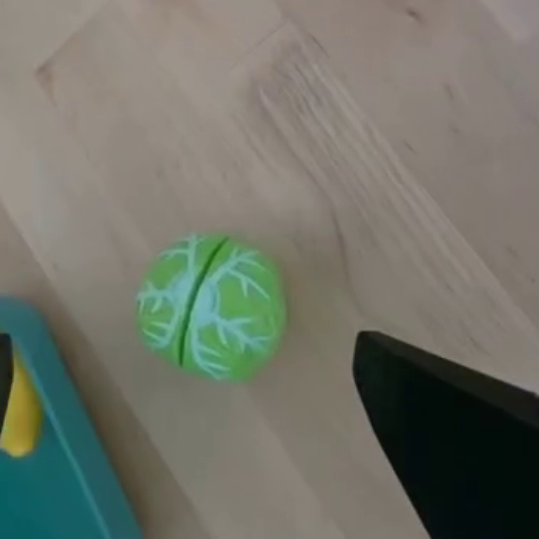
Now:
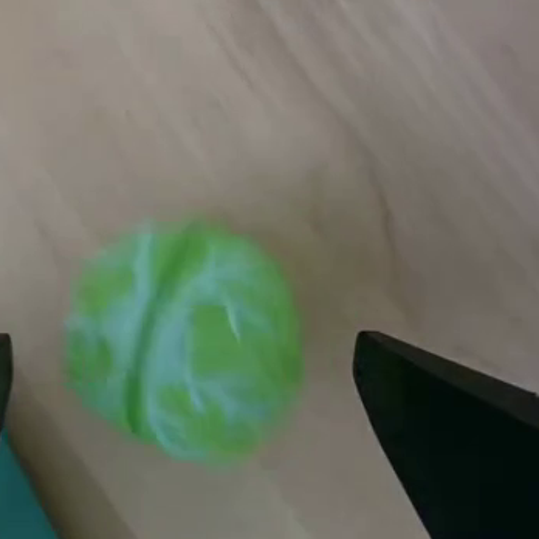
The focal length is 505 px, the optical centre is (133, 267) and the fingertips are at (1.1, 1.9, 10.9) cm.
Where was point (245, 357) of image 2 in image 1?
[252, 309]
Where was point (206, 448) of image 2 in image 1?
[226, 367]
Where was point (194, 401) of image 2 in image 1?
[220, 335]
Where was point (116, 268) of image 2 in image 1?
[175, 255]
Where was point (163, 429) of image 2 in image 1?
[200, 354]
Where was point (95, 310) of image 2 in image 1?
[159, 283]
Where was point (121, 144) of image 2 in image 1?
[172, 188]
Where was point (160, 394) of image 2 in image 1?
[199, 332]
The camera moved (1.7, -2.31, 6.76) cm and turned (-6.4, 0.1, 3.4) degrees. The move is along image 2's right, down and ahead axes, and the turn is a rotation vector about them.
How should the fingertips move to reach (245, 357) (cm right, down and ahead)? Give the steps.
Same point in image 1: (252, 309)
Lens distortion: small
Corrected for the turn = (252, 309) rotated by (6.4, -0.1, -3.4) degrees = (251, 245)
Disparity in y = 245 - 357 = -112 px
Pixels from centre = 245 - 267 = -22 px
Depth = (focal length · move down - pixels from centre · move ahead) / disparity = (505 · (-2.31) - (-22) · 6.76) / (-112) = (-1166.55 - (-148.72)) / (-112) = -1017.83 / (-112) = 9.1 cm
Right of the camera = (x - centre x) · depth / focal length = (245 - 133) · 9.1 / 505 = 2.0 cm
Down from the camera = (y - centre y) · depth / focal length = (357 - 267) · 9.1 / 505 = 1.6 cm
From the fingertips = (right, down, depth) - fingertips = (2.0, 1.6, 9.1) - (1.1, 1.9, 10.9) = (0.9, -0.3, -1.8) cm
Between the fingers? yes
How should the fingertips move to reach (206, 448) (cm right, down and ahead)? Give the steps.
Same point in image 1: (226, 367)
Lens distortion: small
Corrected for the turn = (226, 367) rotated by (6.4, -0.1, -3.4) degrees = (228, 304)
Disparity in y = 304 - 448 = -144 px
Pixels from centre = 304 - 267 = 37 px
Depth = (focal length · move down - pixels from centre · move ahead) / disparity = (505 · (-2.31) - 37 · 6.76) / (-144) = (-1166.55 - 250.12) / (-144) = -1416.67 / (-144) = 9.8 cm
Right of the camera = (x - centre x) · depth / focal length = (206 - 133) · 9.8 / 505 = 1.4 cm
Down from the camera = (y - centre y) · depth / focal length = (448 - 267) · 9.8 / 505 = 3.5 cm
From the fingertips = (right, down, depth) - fingertips = (1.4, 3.5, 9.8) - (1.1, 1.9, 10.9) = (0.3, 1.6, -1.1) cm
Between the fingers? maybe
